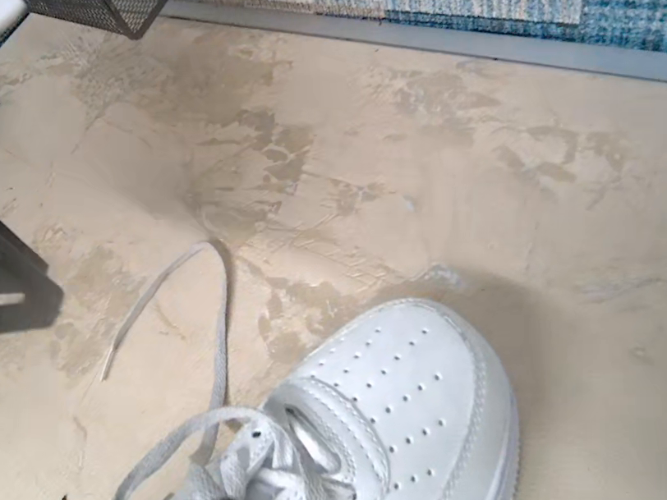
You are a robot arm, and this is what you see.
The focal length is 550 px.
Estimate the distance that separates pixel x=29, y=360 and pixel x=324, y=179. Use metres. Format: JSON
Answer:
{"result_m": 0.233}
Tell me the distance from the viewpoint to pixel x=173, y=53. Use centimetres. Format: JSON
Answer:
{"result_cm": 48.3}
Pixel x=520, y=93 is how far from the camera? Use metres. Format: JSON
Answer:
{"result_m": 0.359}
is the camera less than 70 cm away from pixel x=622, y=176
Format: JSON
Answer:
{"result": true}
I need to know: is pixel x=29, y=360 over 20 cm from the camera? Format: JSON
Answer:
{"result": true}
